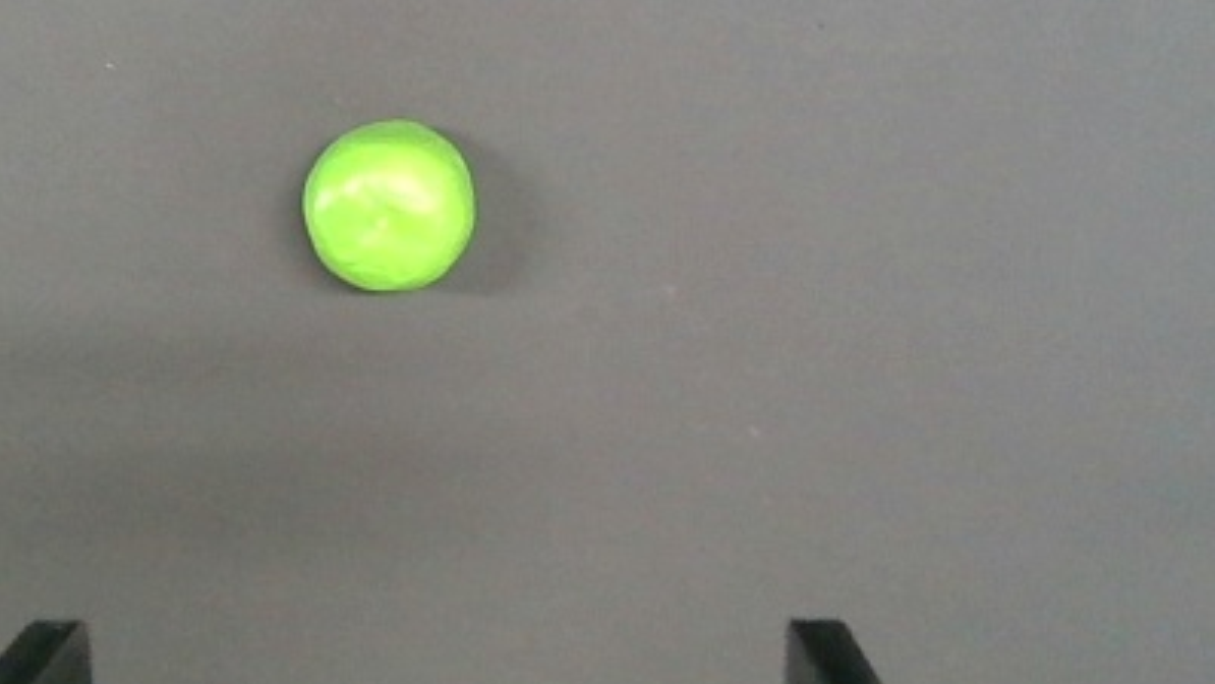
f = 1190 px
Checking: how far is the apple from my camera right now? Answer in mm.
511 mm from the camera.

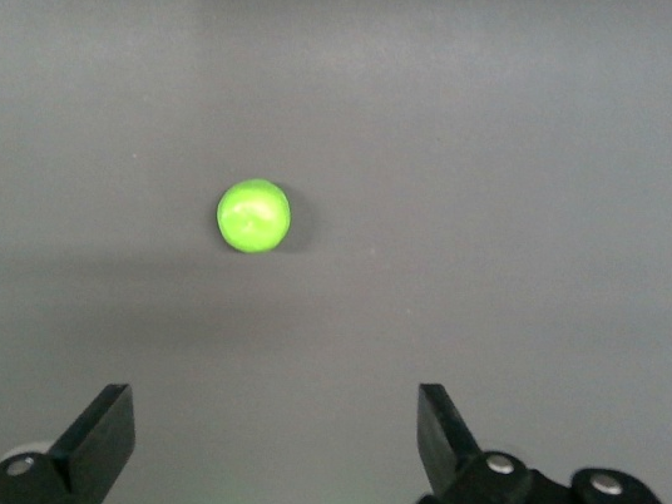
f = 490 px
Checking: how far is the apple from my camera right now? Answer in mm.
490 mm from the camera.

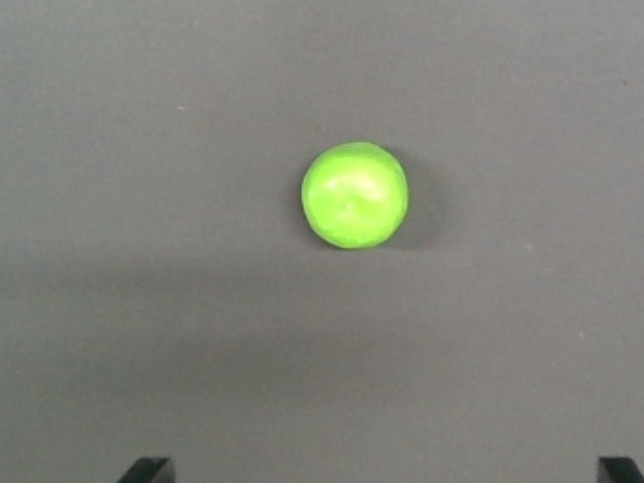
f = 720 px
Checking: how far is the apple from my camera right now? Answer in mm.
497 mm from the camera.

